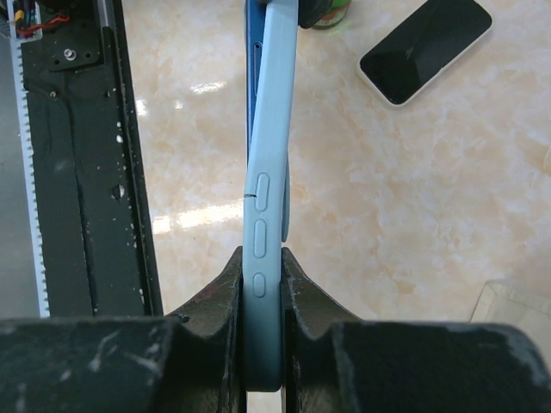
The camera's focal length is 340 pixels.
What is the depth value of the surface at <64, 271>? Close to 39.7 centimetres.
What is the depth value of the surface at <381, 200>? Close to 38.0 centimetres.
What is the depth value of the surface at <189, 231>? Close to 39.5 centimetres.
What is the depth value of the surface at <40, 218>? Close to 40.4 centimetres.
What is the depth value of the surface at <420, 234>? Close to 37.4 centimetres.
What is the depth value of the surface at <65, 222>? Close to 40.1 centimetres.
